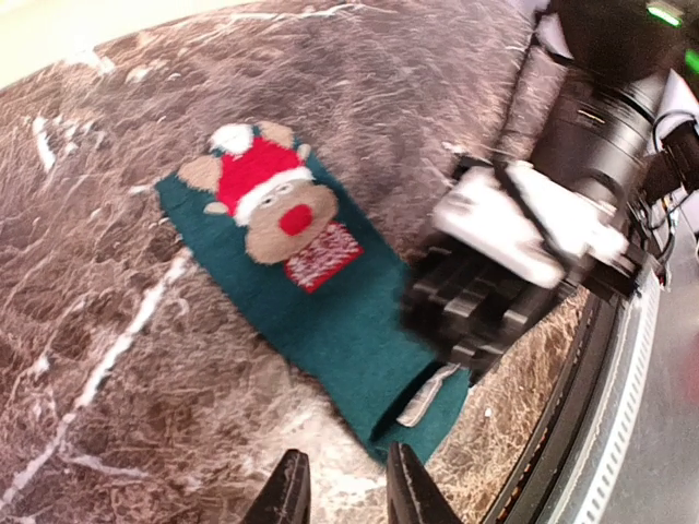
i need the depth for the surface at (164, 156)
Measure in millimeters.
173 mm.
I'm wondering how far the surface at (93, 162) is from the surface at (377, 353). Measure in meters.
0.171 m.
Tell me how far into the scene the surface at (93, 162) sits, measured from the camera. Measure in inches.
6.2 in.
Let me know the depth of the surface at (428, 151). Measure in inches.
9.8 in.
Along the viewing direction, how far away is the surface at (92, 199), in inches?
6.0 in.
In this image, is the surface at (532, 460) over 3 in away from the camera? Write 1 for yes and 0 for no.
1
